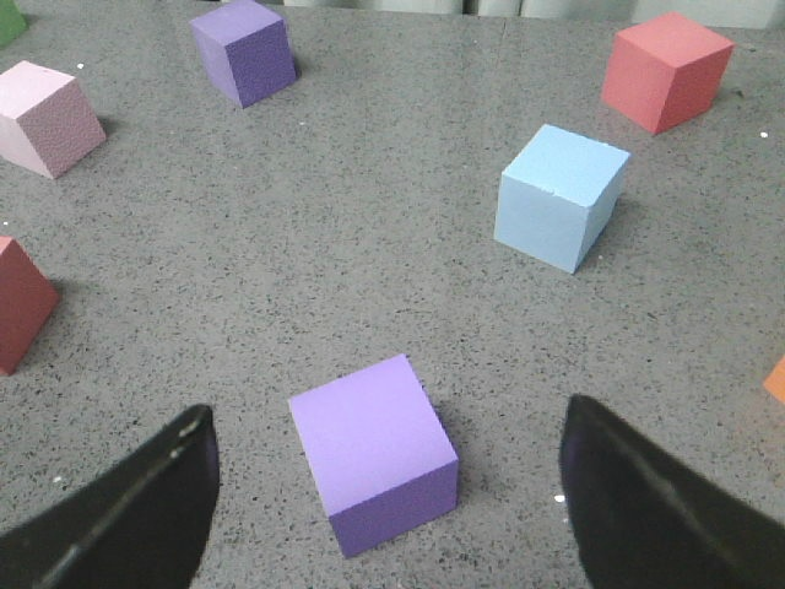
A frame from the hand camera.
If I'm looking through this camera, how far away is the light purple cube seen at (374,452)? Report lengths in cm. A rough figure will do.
The depth is 27 centimetres.
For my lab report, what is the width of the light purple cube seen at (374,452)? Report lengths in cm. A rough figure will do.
It's about 6 centimetres across.
